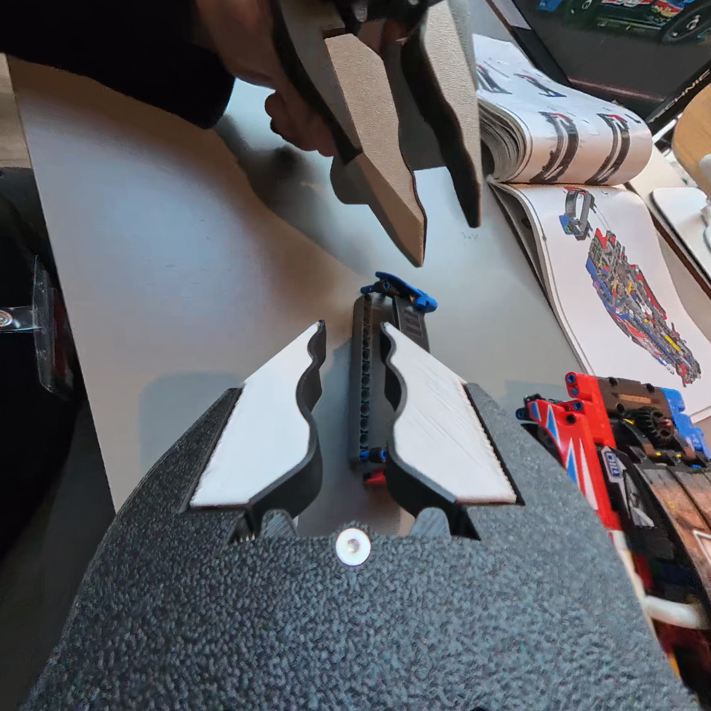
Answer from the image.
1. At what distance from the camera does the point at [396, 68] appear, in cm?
15.8 cm
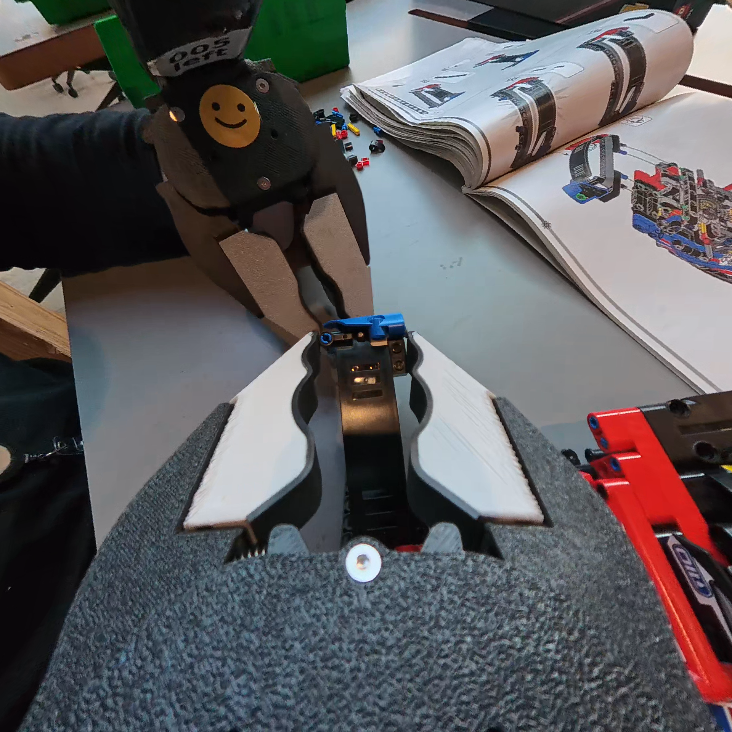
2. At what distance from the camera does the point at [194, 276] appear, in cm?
26.4 cm
